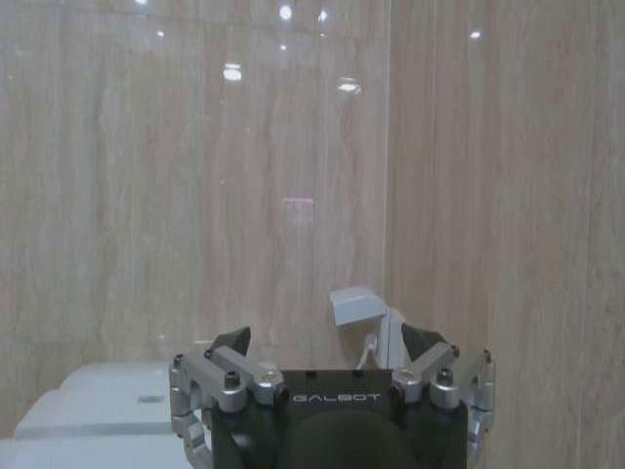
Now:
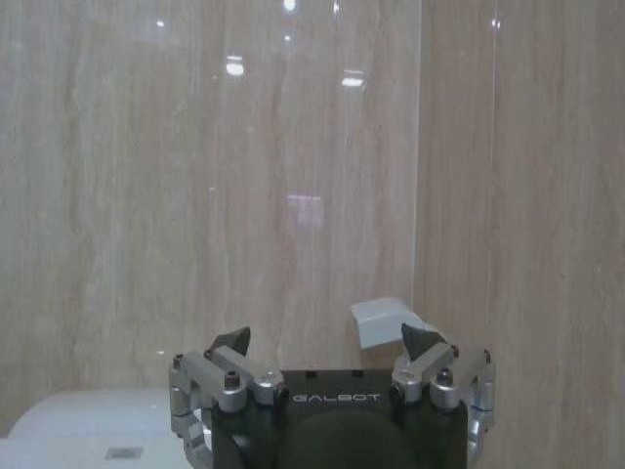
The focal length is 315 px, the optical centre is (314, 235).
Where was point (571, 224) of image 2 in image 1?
[471, 224]
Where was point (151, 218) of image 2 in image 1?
[164, 221]
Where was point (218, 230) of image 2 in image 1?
[220, 231]
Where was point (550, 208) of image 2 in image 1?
[461, 213]
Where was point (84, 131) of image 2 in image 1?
[108, 149]
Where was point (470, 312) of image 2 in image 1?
[419, 294]
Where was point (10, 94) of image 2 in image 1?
[48, 119]
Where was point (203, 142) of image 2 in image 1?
[207, 157]
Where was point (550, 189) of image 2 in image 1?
[461, 199]
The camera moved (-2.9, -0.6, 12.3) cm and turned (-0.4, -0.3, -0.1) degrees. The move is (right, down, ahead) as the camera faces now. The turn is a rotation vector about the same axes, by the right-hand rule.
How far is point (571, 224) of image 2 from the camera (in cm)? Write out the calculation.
Match in image 1: (471, 224)
Lens distortion: small
Without the rotation = (471, 224) rotated by (0.4, 0.3, 0.1) degrees = (473, 222)
Disparity in x = 473 − 571 = -98 px
Pixels from centre = 473 − 314 = 159 px
Depth = (focal length × move right − pixels from centre × move ahead) ÷ disparity = (315 × (-2.9) − 159 × 12.3) ÷ (-98) = (-913.5 − 1955.7) ÷ (-98) = -2869.2 ÷ (-98) = 29.3 cm
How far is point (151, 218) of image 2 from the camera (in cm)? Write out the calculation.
Match in image 1: (164, 221)
Lens distortion: small
Without the rotation = (164, 221) rotated by (0.4, 0.3, 0.1) degrees = (166, 219)
Disparity in x = 166 − 151 = 15 px
Pixels from centre = 166 − 314 = -148 px
Depth = (focal length × move right − pixels from centre × move ahead) ÷ disparity = (315 × (-2.9) − (-148) × 12.3) ÷ 15 = (-913.5 − (-1820.4)) ÷ 15 = 906.9 ÷ 15 = 60.5 cm
